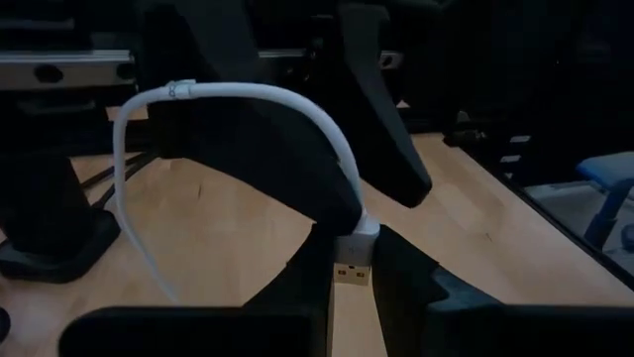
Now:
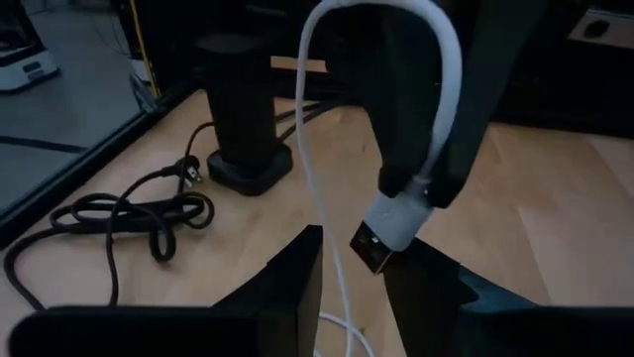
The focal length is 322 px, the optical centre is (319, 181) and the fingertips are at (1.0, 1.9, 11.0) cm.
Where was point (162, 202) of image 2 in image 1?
out of view
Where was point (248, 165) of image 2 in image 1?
[58, 247]
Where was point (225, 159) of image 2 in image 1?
[22, 249]
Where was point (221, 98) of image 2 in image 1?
out of view
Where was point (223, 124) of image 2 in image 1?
[8, 213]
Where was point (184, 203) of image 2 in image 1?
out of view
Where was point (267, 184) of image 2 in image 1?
[91, 261]
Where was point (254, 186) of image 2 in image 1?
[72, 269]
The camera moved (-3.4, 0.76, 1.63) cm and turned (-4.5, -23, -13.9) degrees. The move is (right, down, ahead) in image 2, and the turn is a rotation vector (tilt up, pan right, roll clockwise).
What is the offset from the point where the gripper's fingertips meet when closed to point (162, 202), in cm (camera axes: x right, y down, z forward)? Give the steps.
In image 1: out of view, so can't triangulate
Depth ≈ 30.2 cm
Right of the camera = (x - centre x) × depth / focal length = (162 - 319) × 30.2 / 322 = -14.7 cm
Down from the camera = (y - centre y) × depth / focal length = (202 - 181) × 30.2 / 322 = 2.0 cm
Offset = (right, down, depth) - fingertips = (-14.7, 2.0, 30.2) - (1.0, 1.9, 11.0) = (-15.7, 0.1, 19.2) cm
Is that point where the fingertips would close? no
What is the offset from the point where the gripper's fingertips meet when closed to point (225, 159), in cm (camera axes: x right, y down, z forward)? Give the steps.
In image 1: (22, 249)
Lens distortion: small, but the shift is too small to rely on once the turn is undone
Depth ≈ 34.5 cm
Right of the camera = (x - centre x) × depth / focal length = (225 - 319) × 34.5 / 322 = -10.1 cm
Down from the camera = (y - centre y) × depth / focal length = (159 - 181) × 34.5 / 322 = -2.4 cm
Offset = (right, down, depth) - fingertips = (-10.1, -2.4, 34.5) - (1.0, 1.9, 11.0) = (-11.1, -4.3, 23.5) cm
Is that point where the fingertips would close? no
